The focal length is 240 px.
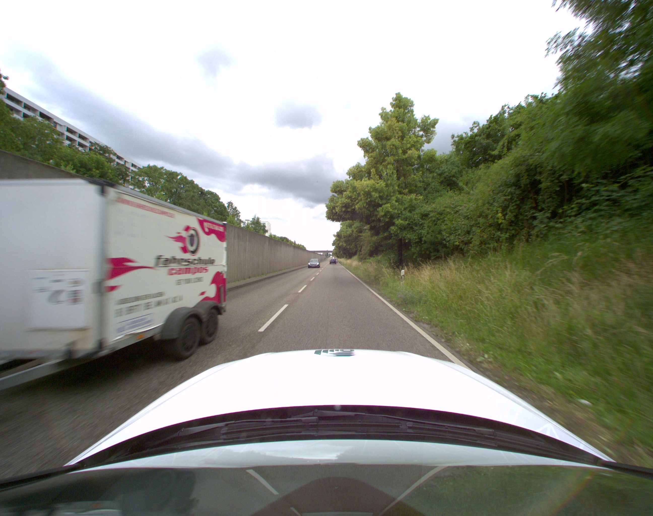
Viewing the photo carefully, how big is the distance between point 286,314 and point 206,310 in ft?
8.46

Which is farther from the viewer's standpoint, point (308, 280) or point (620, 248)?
point (308, 280)

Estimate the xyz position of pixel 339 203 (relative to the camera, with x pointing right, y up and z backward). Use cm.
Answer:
(50, 305, -1441)

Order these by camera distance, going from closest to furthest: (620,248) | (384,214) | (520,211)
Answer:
(620,248) < (520,211) < (384,214)

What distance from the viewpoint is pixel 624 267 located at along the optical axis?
4005mm

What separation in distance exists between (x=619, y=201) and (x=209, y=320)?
949 centimetres

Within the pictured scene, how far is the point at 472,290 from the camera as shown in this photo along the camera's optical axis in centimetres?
621

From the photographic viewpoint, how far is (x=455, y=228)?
1015 centimetres

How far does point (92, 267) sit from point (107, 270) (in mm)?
205

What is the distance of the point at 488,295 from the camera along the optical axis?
5.58 metres

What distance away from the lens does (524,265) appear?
19.8ft

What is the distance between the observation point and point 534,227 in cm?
695

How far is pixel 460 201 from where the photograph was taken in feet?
37.0

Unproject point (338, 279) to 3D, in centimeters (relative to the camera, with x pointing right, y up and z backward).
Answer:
(52, -163, -1733)

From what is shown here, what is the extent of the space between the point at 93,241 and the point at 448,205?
40.1 feet

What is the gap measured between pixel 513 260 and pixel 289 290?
8.72 metres

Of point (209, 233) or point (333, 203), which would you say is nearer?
point (209, 233)

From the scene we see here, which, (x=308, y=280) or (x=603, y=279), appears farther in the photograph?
(x=308, y=280)

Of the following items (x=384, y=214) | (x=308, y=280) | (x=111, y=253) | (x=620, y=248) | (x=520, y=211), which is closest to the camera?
(x=111, y=253)

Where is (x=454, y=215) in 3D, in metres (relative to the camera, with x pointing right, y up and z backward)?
(4.87, 1.60, -9.61)

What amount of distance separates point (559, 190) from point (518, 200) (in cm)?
105

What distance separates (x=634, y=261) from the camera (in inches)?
153

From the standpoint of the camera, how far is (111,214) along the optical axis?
135 inches
